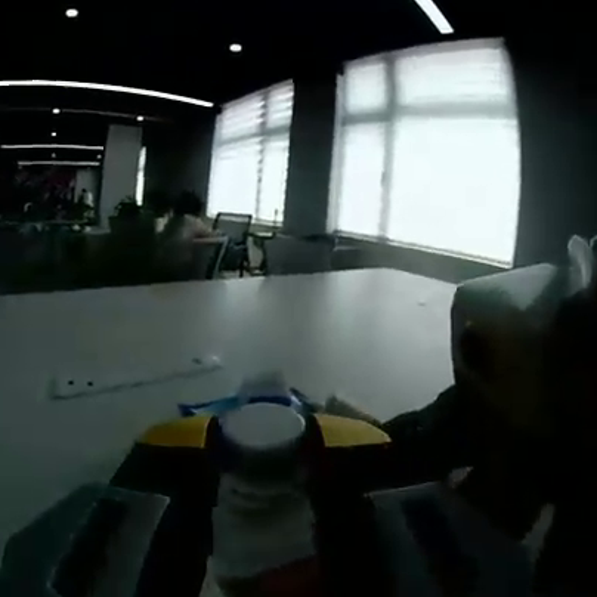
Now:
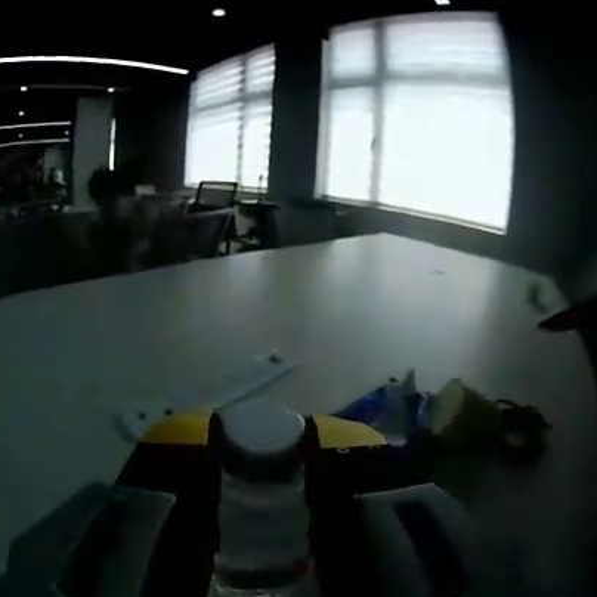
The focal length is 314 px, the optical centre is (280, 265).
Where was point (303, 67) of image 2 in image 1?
[319, 102]
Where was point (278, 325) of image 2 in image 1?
[219, 335]
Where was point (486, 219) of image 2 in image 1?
[495, 255]
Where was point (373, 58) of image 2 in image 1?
[384, 92]
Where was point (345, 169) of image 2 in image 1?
[356, 204]
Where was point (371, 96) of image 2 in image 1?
[382, 131]
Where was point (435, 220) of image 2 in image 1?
[440, 256]
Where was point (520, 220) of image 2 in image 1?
[526, 256]
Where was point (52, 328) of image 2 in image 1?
[41, 318]
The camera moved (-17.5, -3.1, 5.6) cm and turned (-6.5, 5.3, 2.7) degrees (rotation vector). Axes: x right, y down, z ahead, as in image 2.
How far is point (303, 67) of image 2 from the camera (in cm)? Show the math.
Match in image 1: (319, 102)
Lens distortion: too large to triangulate
Depth ≈ 260.2 cm
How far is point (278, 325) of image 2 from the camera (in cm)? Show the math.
Match in image 1: (219, 335)
Lens distortion: small
Corrected for the turn = (219, 335) rotated by (6.5, -5.3, -2.7) degrees = (192, 303)
Disparity in x = 192 − 278 = -86 px
Pixels from centre = 192 − 280 = -88 px
Depth = (focal length × move right − pixels from centre × move ahead) / disparity = (314 × (-17.5) − (-88) × 5.6) / (-86) = (-5495 − (-492.8)) / (-86) = -5002.2 / (-86) = 58.2 cm
